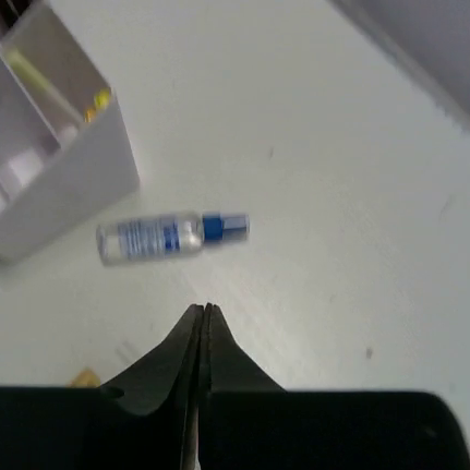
Looking down the gripper's axis, the fingertips are behind the divided box at x=64, y=184 by 17 cm.
In the photo, the divided box at x=64, y=184 is found to the left of the gripper.
